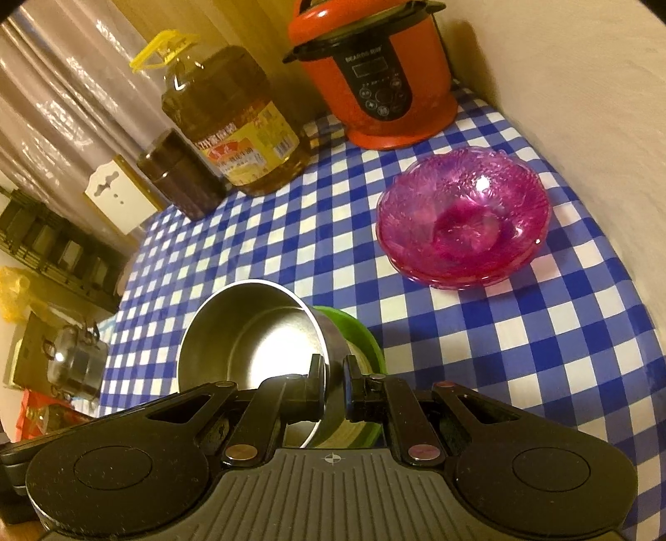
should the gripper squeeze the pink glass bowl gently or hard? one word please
gently
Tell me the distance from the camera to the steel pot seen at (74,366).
0.83 metres
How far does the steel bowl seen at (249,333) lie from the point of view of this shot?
0.20 metres
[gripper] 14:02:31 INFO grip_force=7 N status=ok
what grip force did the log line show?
7 n
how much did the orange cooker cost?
i can't tell its price from a photo.
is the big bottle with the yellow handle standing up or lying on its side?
standing upright
